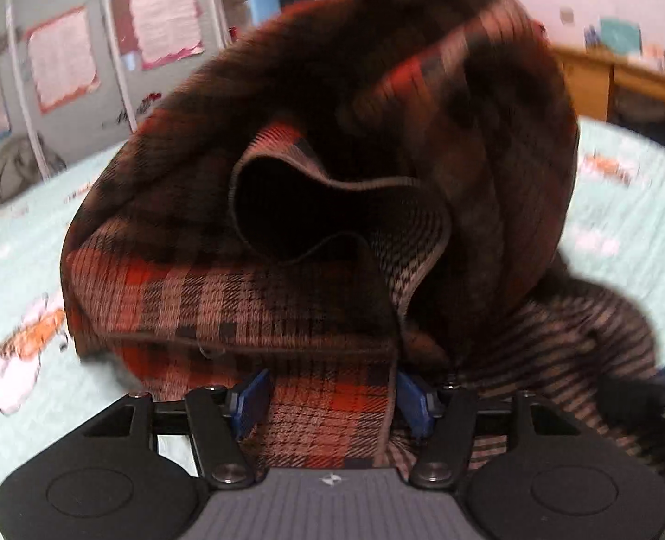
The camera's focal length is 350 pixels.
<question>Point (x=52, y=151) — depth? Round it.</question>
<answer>61 in</answer>
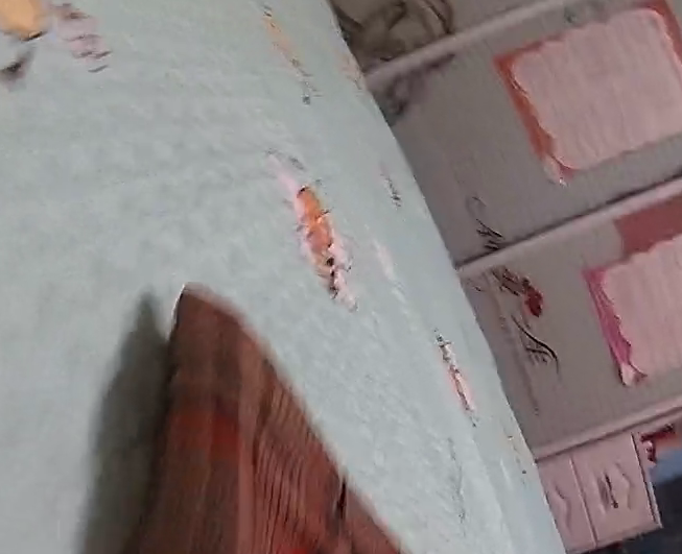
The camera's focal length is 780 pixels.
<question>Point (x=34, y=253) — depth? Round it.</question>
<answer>9 in</answer>
